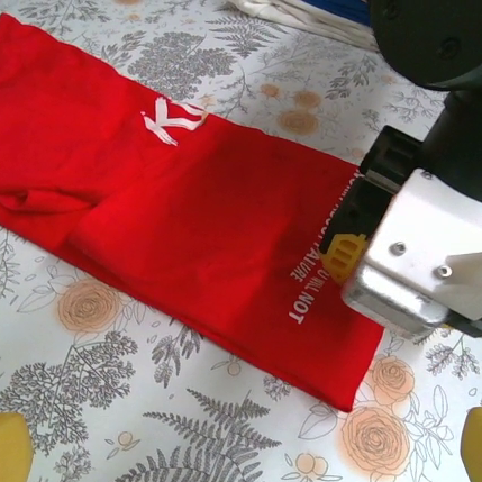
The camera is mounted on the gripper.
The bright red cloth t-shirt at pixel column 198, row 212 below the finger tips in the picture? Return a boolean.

False

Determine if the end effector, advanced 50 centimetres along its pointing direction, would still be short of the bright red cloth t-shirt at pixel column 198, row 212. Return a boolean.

False

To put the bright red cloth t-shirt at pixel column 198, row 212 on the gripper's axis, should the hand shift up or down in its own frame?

Down

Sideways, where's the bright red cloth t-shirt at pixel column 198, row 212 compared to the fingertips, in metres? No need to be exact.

Left 0.03 metres

